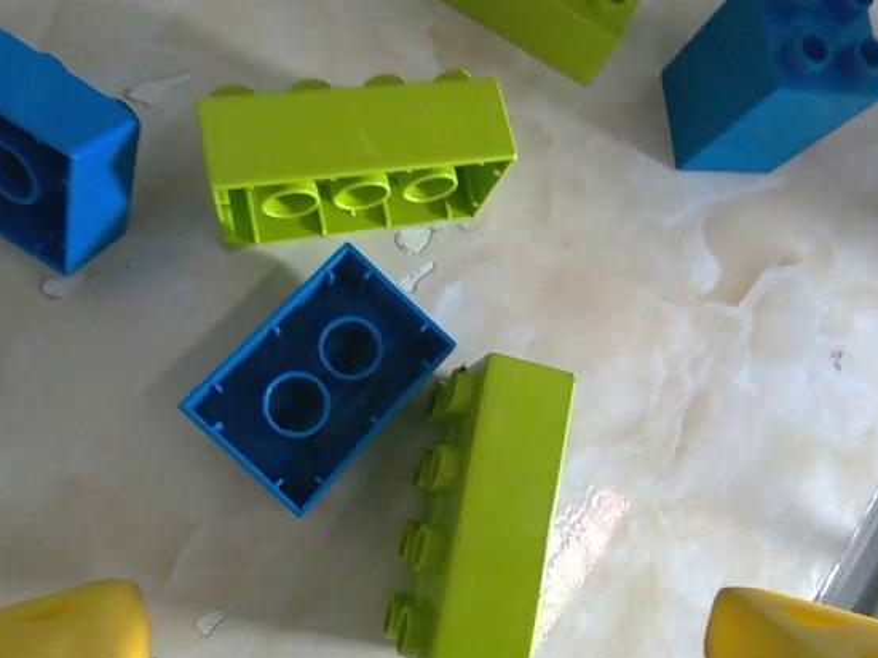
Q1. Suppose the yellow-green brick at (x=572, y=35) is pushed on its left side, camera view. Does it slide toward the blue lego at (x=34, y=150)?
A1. no

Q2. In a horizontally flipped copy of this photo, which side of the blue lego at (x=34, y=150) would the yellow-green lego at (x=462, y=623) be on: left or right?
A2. left

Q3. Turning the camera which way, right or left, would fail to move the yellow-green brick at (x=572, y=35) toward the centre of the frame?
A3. left

